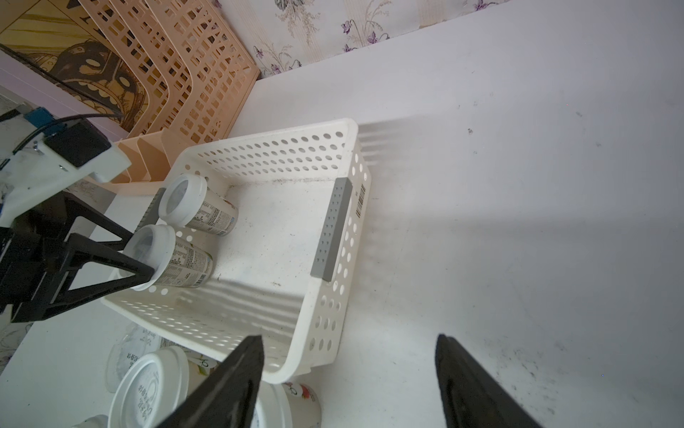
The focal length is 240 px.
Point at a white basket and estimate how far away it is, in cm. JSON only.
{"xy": [262, 295], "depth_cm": 28.7}
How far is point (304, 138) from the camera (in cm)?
28.1
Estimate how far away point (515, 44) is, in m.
0.300
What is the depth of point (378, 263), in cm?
24.6
